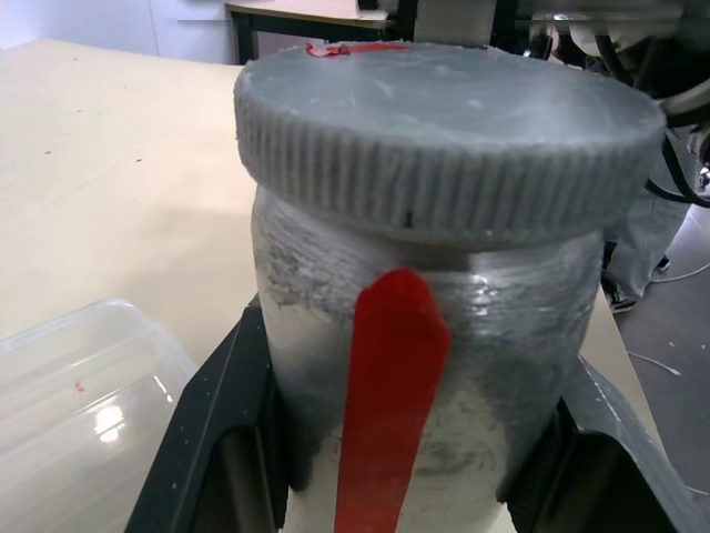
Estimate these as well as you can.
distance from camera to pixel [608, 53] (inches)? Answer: 8.4 in.
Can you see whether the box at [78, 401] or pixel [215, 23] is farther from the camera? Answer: Pixel [215, 23].
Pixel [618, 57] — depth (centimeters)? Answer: 21.9 cm.
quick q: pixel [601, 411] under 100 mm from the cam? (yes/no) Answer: Yes.
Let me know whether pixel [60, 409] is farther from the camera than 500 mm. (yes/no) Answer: No.
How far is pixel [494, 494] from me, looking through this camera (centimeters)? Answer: 6.6 cm.
